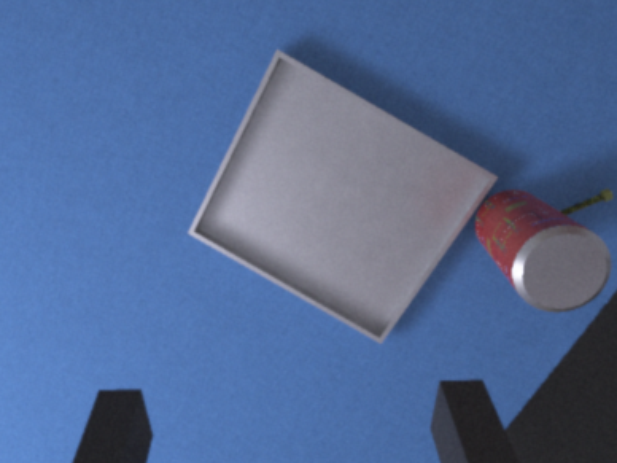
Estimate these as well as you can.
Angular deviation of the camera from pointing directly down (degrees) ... 15
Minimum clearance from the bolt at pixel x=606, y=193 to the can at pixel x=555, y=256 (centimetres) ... 0.7
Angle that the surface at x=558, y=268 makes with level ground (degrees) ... 0
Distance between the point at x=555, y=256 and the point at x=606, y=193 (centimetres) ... 14.5
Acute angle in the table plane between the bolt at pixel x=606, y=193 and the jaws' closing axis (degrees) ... 26
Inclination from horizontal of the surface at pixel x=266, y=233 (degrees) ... 0
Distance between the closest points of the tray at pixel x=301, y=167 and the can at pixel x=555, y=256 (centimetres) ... 0.5
